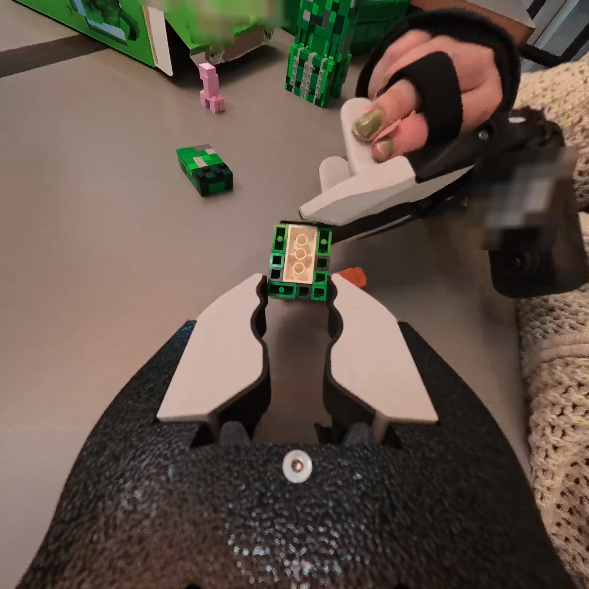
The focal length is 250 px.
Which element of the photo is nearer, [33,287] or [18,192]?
[33,287]

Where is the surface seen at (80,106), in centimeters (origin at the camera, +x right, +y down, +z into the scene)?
(-22.3, -19.6, 25.8)

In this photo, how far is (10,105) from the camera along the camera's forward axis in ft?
0.781

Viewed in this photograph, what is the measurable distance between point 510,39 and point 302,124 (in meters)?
0.239

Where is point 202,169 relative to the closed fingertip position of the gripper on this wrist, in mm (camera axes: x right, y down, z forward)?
(-82, -102, 76)

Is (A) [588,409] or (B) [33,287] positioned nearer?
(A) [588,409]

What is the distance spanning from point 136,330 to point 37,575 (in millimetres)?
134

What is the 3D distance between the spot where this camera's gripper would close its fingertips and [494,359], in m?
0.178

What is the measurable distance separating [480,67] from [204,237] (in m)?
0.201

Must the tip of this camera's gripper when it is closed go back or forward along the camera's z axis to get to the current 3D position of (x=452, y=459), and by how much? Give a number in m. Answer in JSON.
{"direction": "back", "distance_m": 0.089}

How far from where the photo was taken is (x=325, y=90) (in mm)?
339

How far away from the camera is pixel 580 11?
2.151 m

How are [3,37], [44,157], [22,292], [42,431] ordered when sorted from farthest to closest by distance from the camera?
[3,37] > [44,157] > [22,292] > [42,431]

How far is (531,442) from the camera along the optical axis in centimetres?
16.0

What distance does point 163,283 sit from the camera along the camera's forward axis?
0.177m

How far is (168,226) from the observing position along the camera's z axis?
0.203 m

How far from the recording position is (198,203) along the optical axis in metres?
0.222

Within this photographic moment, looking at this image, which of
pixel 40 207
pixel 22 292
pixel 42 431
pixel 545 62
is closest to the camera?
pixel 42 431

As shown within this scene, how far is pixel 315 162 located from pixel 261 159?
0.063 meters

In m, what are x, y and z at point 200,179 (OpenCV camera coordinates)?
(-0.081, -0.099, 0.212)

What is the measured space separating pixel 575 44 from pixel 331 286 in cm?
305.1

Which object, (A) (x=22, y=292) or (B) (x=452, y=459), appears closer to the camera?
(B) (x=452, y=459)

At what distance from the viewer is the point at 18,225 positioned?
0.178 metres

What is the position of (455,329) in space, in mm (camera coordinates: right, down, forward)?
(133, 29, 204)

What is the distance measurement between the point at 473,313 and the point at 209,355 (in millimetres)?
231

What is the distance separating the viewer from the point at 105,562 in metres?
0.038

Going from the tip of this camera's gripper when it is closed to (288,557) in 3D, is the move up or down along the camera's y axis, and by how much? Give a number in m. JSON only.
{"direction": "down", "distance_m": 0.051}
